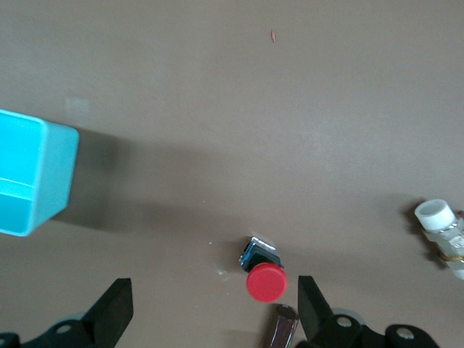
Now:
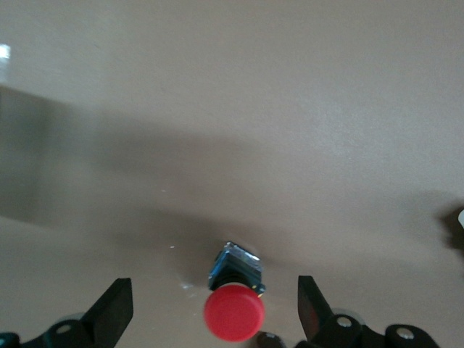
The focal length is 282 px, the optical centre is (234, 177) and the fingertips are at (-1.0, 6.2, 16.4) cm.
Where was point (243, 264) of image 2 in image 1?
[266, 252]
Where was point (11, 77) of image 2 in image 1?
[90, 121]
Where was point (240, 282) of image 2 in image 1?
[268, 262]
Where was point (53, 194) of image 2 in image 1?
[119, 207]
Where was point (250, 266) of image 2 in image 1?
[271, 253]
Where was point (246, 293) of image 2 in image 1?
[274, 268]
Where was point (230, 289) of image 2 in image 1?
[262, 267]
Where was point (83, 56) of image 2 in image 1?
[142, 105]
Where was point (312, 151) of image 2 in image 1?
[311, 169]
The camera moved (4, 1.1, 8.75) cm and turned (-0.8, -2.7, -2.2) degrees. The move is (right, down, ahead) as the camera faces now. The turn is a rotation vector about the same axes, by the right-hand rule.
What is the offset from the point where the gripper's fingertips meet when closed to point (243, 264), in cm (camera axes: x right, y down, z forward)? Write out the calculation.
Same point in image 1: (266, 252)
Lens distortion: small
With the camera's turn undone = (266, 252) rotated by (0.8, 2.7, 2.2) degrees = (277, 250)
Disparity in x = 277 - 243 = 34 px
Pixels from centre = 277 - 234 = 43 px
Depth = (focal length * move right - pixels from centre * move ahead) / disparity = (282 * 4 - 43 * 8.75) / 34 = (1128 - 376.25) / 34 = 751.75 / 34 = 22.1 cm
Right of the camera = (x - centre x) * depth / focal length = (243 - 234) * 22.1 / 282 = 0.7 cm
Down from the camera = (y - centre y) * depth / focal length = (264 - 177) * 22.1 / 282 = 6.8 cm
Offset = (right, down, depth) - fingertips = (0.7, 6.8, 22.1) - (-1.0, 6.2, 16.4) = (1.7, 0.6, 5.7) cm
Between the fingers? no
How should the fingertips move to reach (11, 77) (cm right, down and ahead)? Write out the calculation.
Same point in image 1: (90, 121)
Lens distortion: small
With the camera's turn undone = (90, 121) rotated by (0.8, 2.7, 2.2) degrees = (108, 113)
Disparity in x = 108 - 11 = 97 px
Pixels from centre = 108 - 234 = -126 px
Depth = (focal length * move right - pixels from centre * move ahead) / disparity = (282 * 4 - (-126) * 8.75) / 97 = (1128 - (-1102.5)) / 97 = 2230.5 / 97 = 23.0 cm
Right of the camera = (x - centre x) * depth / focal length = (11 - 234) * 23.0 / 282 = -18.2 cm
Down from the camera = (y - centre y) * depth / focal length = (77 - 177) * 23.0 / 282 = -8.2 cm
Offset = (right, down, depth) - fingertips = (-18.2, -8.2, 23.0) - (-1.0, 6.2, 16.4) = (-17.2, -14.4, 6.6) cm
Between the fingers? no
